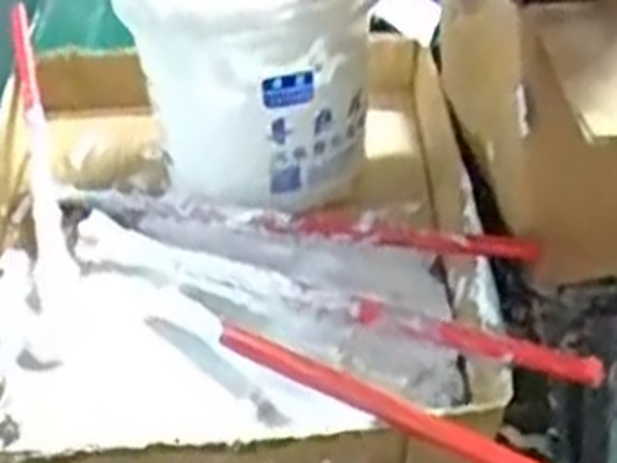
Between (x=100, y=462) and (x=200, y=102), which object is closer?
(x=100, y=462)

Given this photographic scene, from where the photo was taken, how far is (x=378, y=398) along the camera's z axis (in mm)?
471

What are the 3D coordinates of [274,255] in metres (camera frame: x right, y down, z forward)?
(-0.016, 0.012, 0.623)

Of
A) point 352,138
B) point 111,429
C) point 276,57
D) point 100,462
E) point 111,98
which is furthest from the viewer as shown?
point 111,98

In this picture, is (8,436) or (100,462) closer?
(100,462)

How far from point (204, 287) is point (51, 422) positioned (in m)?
0.10

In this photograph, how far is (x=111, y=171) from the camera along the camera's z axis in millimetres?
718

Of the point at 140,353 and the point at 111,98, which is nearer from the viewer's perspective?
the point at 140,353

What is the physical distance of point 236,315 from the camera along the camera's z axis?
591mm

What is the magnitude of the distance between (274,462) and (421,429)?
63mm

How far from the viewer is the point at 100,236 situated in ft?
2.02

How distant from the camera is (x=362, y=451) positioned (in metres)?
0.48

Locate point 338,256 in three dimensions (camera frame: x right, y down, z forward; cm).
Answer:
(1.5, 1.2, 61.1)

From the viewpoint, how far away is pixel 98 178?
72.0 centimetres

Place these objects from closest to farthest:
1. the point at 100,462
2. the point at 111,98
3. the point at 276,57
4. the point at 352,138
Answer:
the point at 100,462 < the point at 276,57 < the point at 352,138 < the point at 111,98

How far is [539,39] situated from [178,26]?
178 mm

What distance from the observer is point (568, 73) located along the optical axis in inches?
18.73

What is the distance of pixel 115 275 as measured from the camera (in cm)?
60.7

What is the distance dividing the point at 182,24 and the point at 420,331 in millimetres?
186

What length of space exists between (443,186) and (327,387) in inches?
7.13

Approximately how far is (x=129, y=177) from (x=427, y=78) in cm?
18.0

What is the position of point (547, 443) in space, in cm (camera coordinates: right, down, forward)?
(9.7, 8.7, 50.3)

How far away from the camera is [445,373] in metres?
0.54
